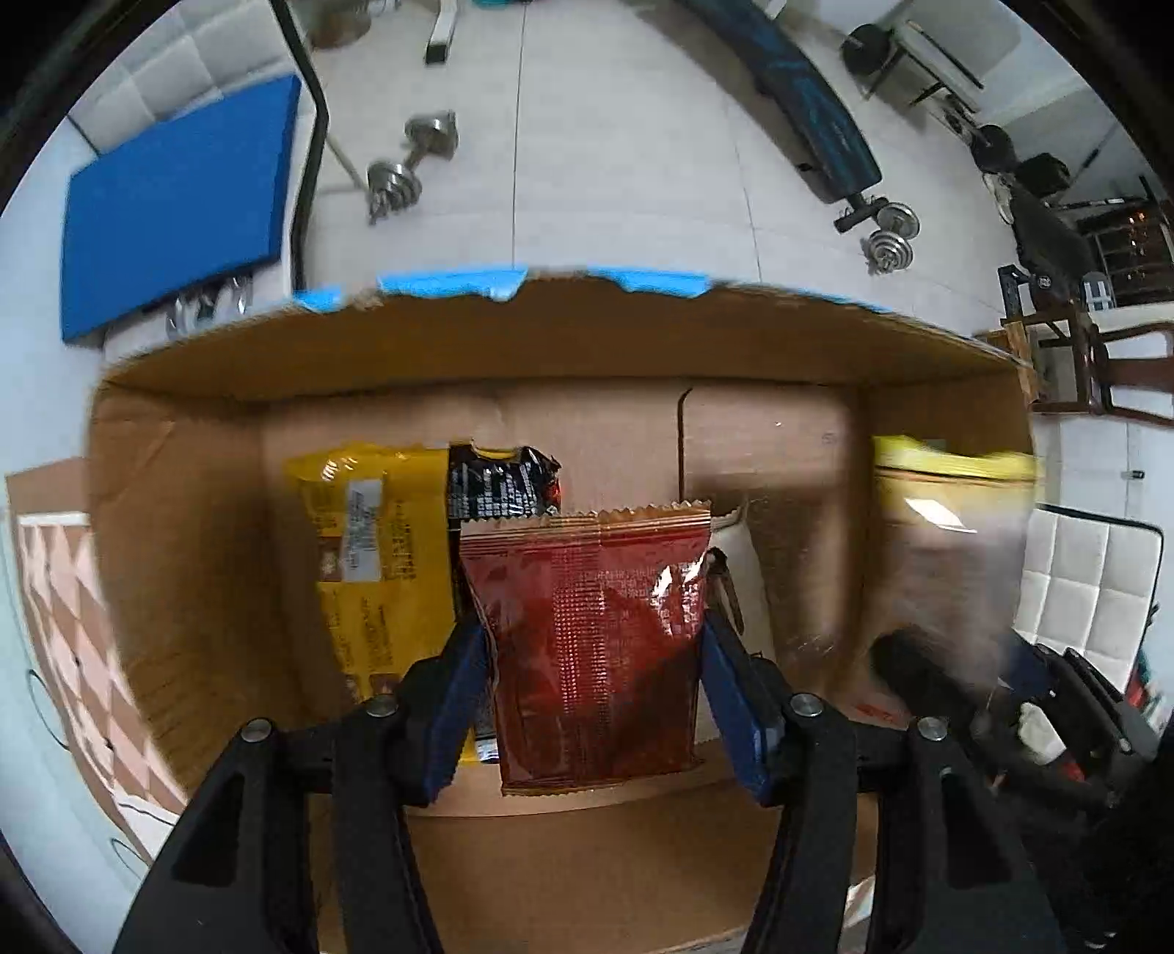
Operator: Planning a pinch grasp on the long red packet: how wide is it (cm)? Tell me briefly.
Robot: roughly 4.8 centimetres
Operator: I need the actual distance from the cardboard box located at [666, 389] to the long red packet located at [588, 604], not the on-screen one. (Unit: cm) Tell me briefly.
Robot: Looks like 12.1 centimetres.
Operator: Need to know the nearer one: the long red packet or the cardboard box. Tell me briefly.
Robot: The long red packet, it seems.
